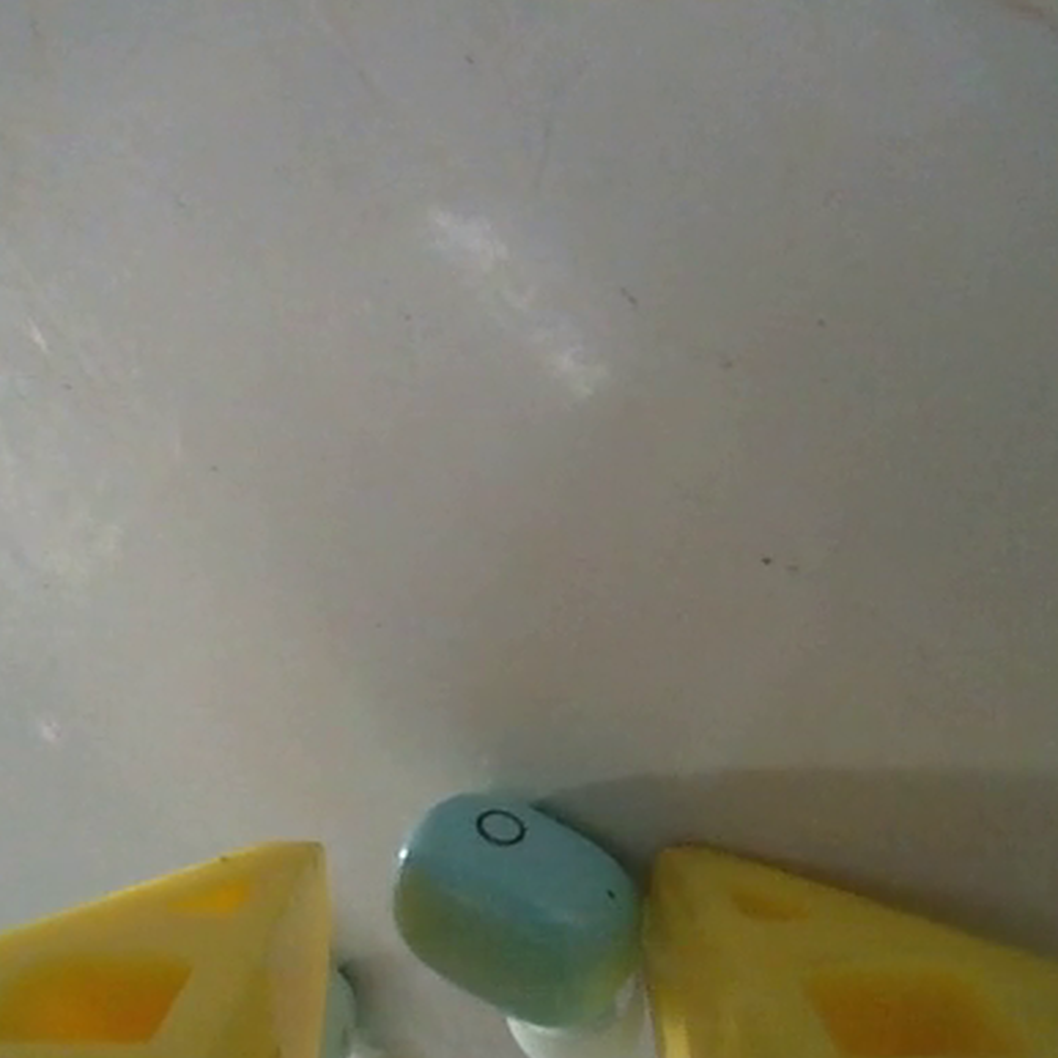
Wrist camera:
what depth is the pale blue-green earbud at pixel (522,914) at around 8.6 centimetres
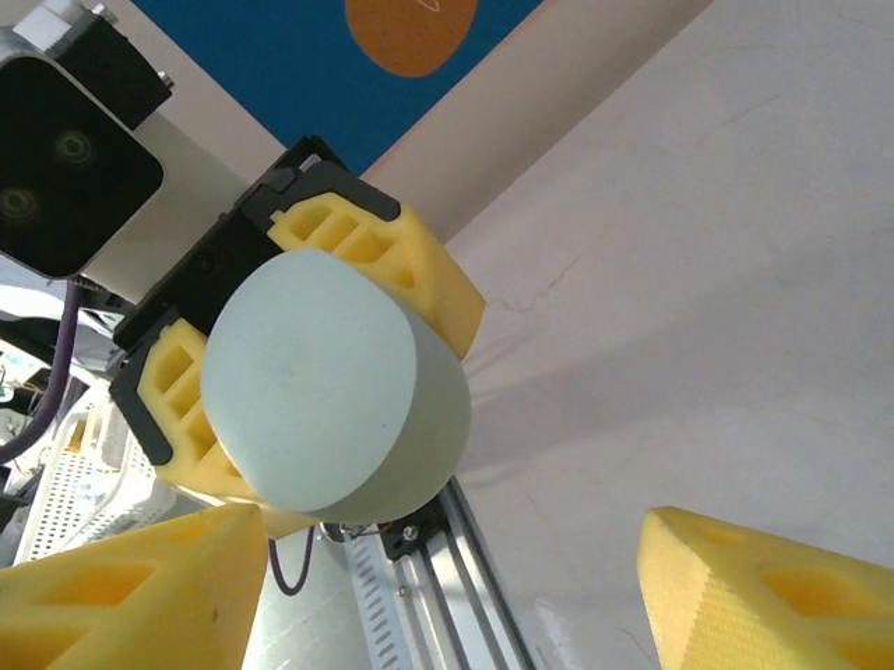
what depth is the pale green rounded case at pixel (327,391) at around 9.2 centimetres
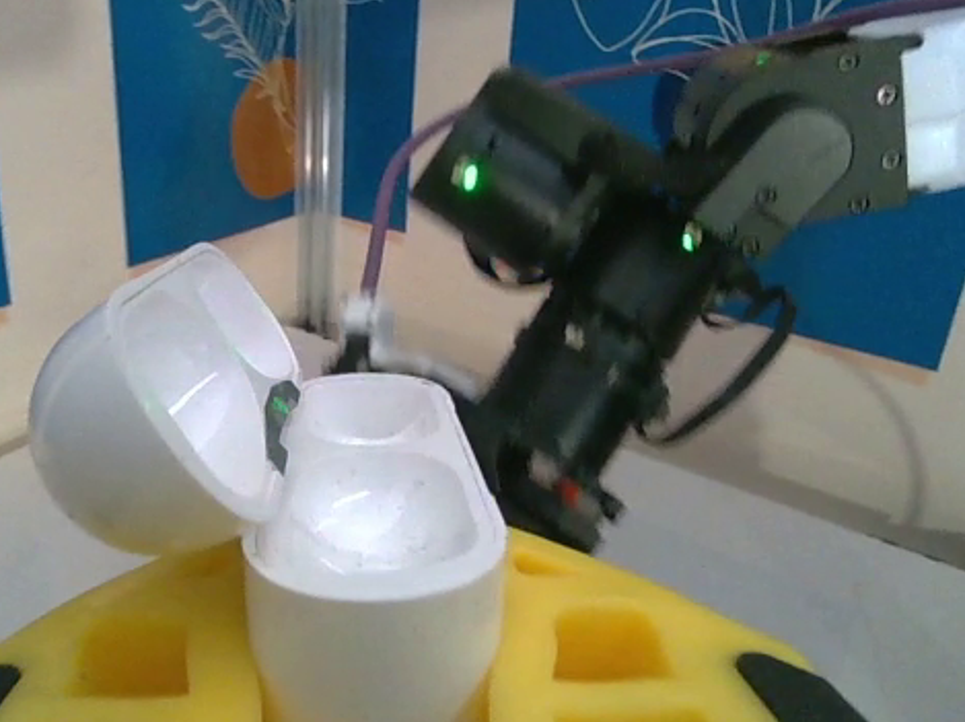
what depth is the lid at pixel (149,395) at around 6.2 centimetres
